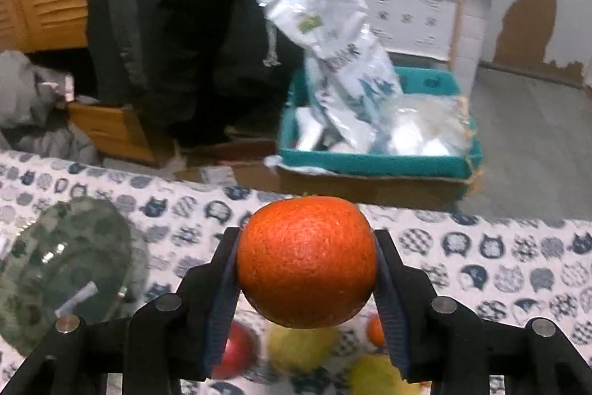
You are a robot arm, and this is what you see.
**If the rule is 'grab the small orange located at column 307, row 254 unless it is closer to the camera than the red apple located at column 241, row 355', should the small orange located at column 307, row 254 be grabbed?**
No

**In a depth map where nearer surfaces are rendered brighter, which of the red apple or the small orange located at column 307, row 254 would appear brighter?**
The small orange

